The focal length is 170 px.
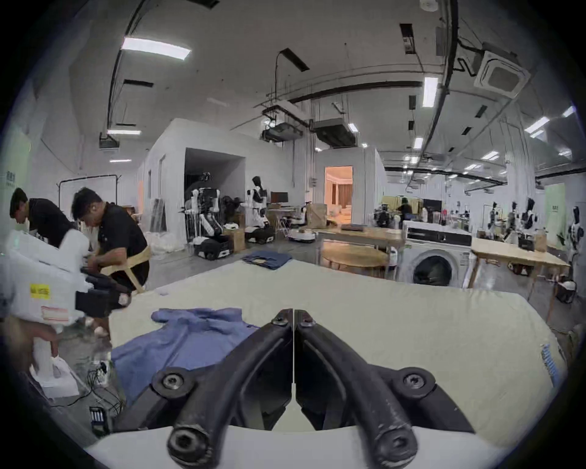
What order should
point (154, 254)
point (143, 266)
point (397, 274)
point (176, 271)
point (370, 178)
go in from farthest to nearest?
point (370, 178) > point (154, 254) > point (176, 271) > point (397, 274) > point (143, 266)

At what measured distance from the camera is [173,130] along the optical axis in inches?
114.47

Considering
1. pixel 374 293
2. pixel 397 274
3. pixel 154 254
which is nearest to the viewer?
pixel 374 293

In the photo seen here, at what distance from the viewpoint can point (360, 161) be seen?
5.56m

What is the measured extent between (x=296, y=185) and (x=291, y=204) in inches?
28.26

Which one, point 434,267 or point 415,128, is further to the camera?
point 415,128

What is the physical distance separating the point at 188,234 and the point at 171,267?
1731mm

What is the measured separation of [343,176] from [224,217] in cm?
462.5

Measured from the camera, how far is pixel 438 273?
3.444 ft

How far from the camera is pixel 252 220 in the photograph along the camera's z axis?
4.08 m

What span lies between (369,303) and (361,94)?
22.888 ft

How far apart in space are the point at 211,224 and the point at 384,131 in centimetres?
839.9

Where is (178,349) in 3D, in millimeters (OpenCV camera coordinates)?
(-331, 333, 357)

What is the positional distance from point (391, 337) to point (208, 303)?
2.270ft

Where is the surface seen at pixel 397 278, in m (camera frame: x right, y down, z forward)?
(0.876, 0.362, 1.255)

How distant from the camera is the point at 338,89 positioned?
2.92 meters

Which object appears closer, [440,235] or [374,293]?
[374,293]

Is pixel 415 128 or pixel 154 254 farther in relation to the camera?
pixel 415 128

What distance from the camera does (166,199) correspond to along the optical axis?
3256 mm

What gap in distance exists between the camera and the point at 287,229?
4708mm

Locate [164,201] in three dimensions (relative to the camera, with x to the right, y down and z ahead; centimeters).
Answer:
(-303.6, -77.3, 333.2)

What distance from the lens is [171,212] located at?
10.797 ft

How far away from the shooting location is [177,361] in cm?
31.8
